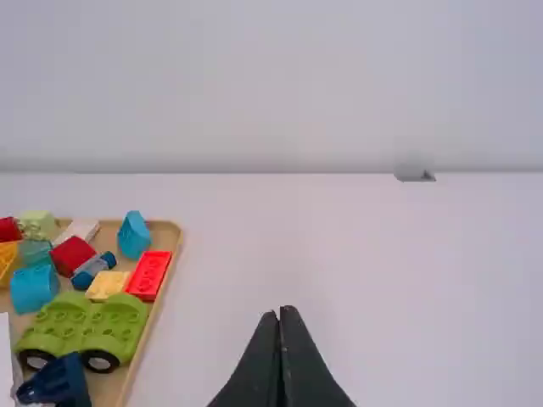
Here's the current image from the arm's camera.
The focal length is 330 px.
How far must you still advance to be level with the flat red block seen at x=150, y=275 (centimeters)? Number only. 20.6
Sideways, where's the flat red block seen at x=150, y=275 compared to the fingertips (centimeters)? Number only. Positive means right. -13.3
By how much, and which way, is the pale yellow block seen at x=107, y=286 off to the side of the gripper (centimeters)? Number only. Count right as positive. -16.7
Going 30 cm along the direction the fingers point: short of the pale yellow block seen at x=107, y=286 still? (yes/no) no
